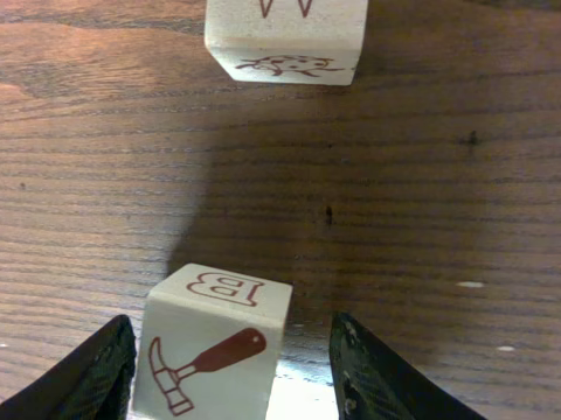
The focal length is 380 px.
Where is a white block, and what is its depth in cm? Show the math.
Position in the image: (214, 319)
Edges: (141, 336), (277, 359)
Apparent size = sqrt((277 - 141)^2 + (359 - 336)^2) = 138 px
Real size: about 3.0 cm
Distance from the camera = focal length * real size / apparent size = 380 * 3.0 / 138 = 8.3 cm
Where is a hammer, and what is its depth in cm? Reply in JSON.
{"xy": [243, 344], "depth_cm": 7.8}
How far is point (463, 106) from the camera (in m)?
0.092
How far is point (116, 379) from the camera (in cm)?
8.1
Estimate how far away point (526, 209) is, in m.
0.090
